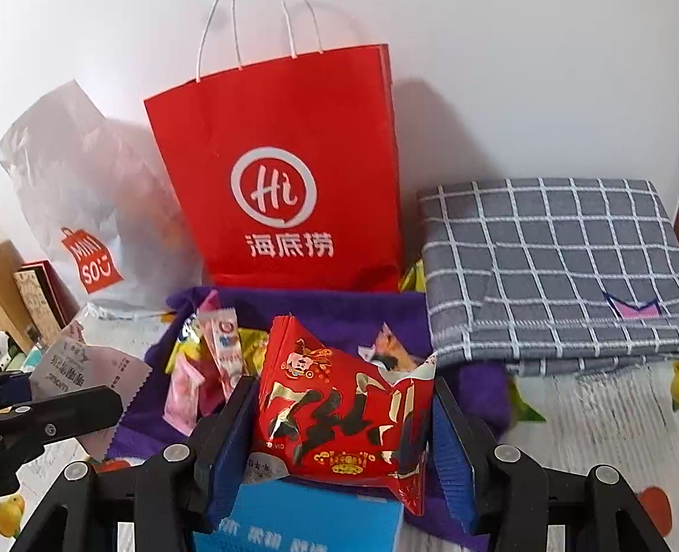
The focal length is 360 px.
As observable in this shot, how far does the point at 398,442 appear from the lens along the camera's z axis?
0.086 metres

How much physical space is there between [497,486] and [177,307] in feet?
1.329

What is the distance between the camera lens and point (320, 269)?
1.205 feet

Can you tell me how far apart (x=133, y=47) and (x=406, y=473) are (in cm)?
54.0

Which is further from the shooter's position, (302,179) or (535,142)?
(535,142)

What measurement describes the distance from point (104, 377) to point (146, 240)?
0.899ft

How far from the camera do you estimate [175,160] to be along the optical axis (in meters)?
0.309

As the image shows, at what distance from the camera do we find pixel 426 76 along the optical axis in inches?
13.65

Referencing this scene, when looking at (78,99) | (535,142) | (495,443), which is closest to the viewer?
(495,443)

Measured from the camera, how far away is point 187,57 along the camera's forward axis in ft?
1.174

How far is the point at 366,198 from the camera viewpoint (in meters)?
0.311

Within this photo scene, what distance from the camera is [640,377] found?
25.2 cm

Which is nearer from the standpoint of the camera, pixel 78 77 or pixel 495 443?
pixel 495 443

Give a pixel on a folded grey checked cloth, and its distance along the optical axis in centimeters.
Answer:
[555, 270], 31.6 centimeters

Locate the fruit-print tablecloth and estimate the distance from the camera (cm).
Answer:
(624, 443), 20.9 cm

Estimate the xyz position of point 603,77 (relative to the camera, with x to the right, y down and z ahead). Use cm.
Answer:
(31.7, -24.7, 29.2)

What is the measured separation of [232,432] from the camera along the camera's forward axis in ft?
0.270

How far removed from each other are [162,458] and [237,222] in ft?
0.995

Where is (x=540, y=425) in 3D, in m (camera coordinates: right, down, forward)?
(0.171, 0.125, 0.248)
